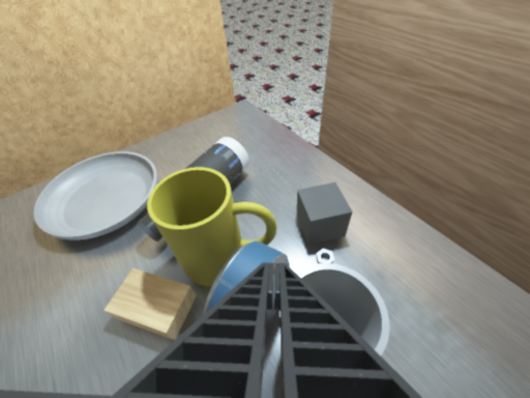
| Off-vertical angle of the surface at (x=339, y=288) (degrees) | 6 |
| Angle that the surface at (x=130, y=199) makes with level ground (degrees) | 0 |
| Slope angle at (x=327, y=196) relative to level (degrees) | 0 |
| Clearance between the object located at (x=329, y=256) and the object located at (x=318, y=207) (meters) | 0.013 |
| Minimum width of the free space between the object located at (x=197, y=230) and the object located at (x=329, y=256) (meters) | 0.052 |
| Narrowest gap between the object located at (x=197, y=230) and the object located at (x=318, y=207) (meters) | 0.036 |
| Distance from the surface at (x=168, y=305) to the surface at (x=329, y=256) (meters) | 0.163 |
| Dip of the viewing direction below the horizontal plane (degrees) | 48 |
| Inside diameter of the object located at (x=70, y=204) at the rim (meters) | 0.141 |
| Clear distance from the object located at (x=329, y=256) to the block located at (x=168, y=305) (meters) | 0.127 |
